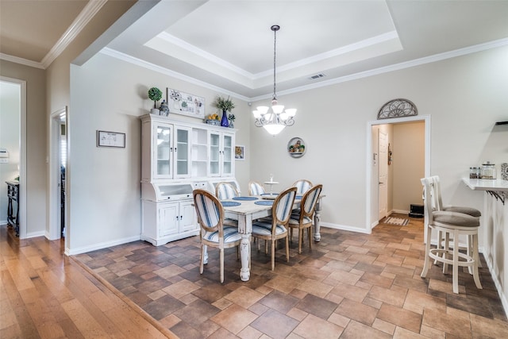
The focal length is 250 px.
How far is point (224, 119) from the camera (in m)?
5.051
